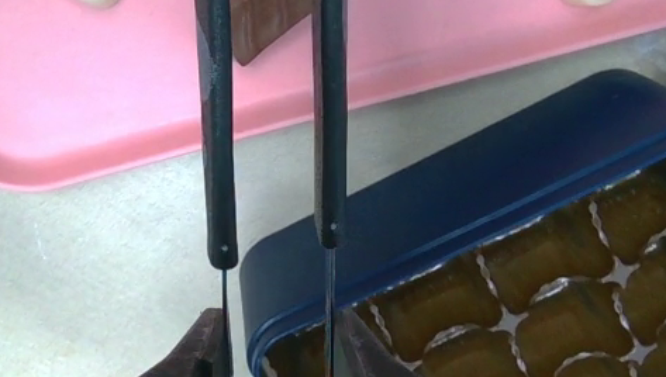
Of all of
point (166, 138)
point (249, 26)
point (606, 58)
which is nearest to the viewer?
point (249, 26)

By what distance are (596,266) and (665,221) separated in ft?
0.107

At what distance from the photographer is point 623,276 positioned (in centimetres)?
22.3

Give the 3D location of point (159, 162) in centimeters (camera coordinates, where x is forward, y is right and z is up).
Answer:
(23.0, -6.6, 1.0)

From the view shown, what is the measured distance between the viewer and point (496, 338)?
24.8 centimetres

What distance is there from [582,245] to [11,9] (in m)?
0.213

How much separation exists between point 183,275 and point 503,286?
0.422 feet

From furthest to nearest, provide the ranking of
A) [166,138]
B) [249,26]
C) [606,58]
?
[606,58] > [166,138] > [249,26]

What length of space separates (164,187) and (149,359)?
3.51 inches

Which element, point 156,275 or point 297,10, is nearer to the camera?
point 297,10

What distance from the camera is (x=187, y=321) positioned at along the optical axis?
265 mm

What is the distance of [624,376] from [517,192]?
11.7 centimetres

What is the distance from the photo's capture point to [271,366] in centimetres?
21.3

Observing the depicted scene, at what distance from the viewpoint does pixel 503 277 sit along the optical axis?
23.1 cm

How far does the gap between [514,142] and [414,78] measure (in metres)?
0.044

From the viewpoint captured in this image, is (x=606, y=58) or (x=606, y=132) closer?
(x=606, y=132)

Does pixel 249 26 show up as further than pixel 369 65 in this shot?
No

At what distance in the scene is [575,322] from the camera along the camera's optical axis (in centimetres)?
25.8

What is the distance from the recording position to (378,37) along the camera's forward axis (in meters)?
0.221

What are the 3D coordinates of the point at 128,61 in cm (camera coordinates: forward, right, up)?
(20.9, -7.0, 4.3)

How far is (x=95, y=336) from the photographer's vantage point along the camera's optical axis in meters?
0.260

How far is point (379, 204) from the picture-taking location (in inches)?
9.32

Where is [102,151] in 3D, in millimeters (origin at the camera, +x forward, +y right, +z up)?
(217, -83, 13)
